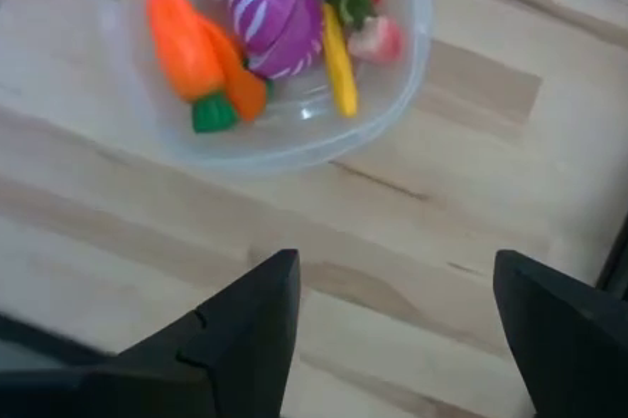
Teleop here, how wide is the red strawberry seen at 375,43 so I can set the jaws? Roughly is fine. Say it as you would aloud. -> three centimetres
What distance is the red strawberry seen at 375,43 from the camera at? Roughly is fine. Say it as you would aloud. -> twenty-five centimetres
